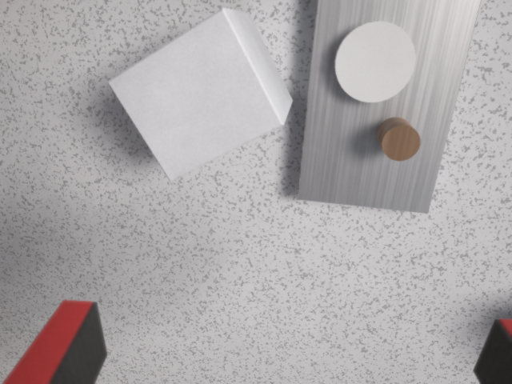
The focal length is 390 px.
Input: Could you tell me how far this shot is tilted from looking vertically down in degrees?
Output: roughly 24 degrees
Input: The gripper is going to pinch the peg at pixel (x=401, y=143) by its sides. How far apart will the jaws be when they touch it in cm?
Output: roughly 1.9 centimetres
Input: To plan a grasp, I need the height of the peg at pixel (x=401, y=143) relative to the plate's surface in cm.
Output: roughly 2.1 centimetres
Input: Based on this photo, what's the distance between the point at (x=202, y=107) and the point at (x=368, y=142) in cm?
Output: roughly 10.0 centimetres
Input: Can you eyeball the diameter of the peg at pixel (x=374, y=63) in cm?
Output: roughly 3.9 centimetres
